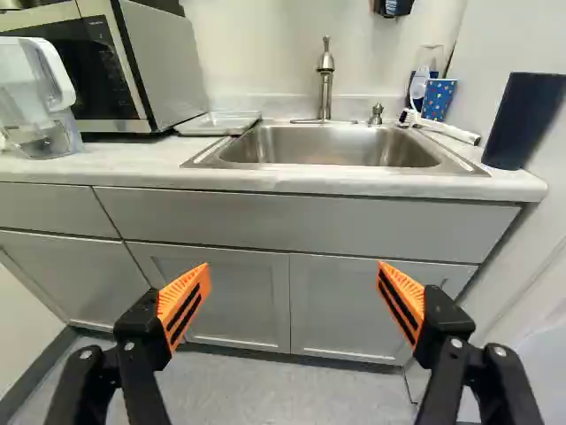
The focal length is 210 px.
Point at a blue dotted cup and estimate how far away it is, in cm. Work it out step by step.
Pixel: (440, 88)
Edge pixels: (425, 95), (450, 101)
Apparent size = sqrt((450 - 425)^2 + (101 - 95)^2) = 26 px
Physical size: about 7.9 cm
Distance = focal length * physical size / apparent size = 210 * 7.9 / 26 = 63.8 cm
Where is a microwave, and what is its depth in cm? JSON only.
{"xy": [128, 52], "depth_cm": 49.2}
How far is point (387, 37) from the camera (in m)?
0.734
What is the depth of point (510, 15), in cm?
45.4
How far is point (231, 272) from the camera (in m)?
0.593
